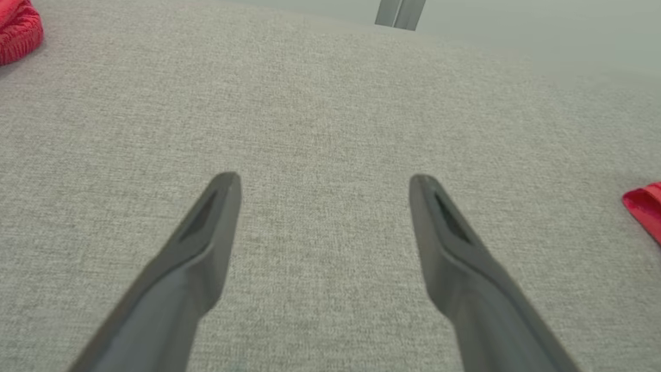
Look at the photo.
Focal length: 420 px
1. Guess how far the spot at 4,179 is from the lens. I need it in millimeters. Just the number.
182
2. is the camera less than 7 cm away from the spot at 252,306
No
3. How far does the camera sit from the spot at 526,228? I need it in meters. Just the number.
0.226
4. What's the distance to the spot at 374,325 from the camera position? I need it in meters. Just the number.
0.173
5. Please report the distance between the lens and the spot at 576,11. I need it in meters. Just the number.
0.724
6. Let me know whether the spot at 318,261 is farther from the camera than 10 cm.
Yes
